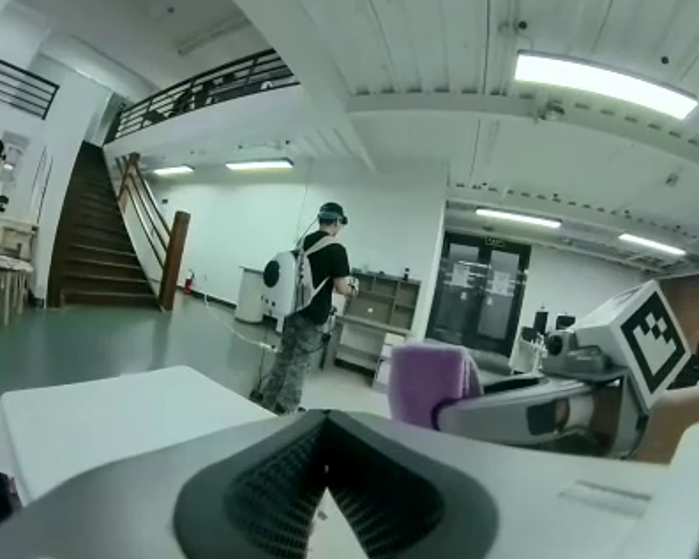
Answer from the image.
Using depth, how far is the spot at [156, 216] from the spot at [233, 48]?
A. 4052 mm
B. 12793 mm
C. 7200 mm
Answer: A.
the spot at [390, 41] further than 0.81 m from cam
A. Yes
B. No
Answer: A.
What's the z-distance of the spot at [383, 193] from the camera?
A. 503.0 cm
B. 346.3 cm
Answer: B.
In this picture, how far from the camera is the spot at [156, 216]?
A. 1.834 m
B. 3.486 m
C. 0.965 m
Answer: B.
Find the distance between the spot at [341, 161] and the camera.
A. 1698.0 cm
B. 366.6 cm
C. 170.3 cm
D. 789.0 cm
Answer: B.
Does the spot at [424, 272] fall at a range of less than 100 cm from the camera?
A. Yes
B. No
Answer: B.
